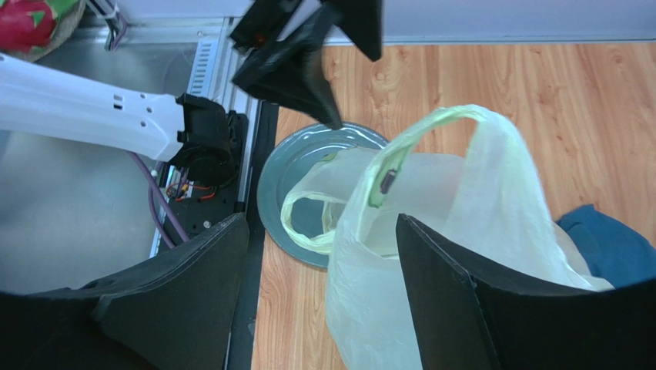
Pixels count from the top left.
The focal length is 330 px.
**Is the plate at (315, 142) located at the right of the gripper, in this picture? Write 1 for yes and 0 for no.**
0

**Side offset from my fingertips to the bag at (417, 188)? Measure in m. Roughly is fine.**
right by 0.10 m

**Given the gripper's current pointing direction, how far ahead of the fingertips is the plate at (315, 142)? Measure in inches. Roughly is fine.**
12 in

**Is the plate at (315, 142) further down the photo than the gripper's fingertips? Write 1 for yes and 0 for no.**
0

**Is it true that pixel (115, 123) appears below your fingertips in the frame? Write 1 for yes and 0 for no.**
0

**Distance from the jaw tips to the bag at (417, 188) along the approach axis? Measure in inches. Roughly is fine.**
6 in

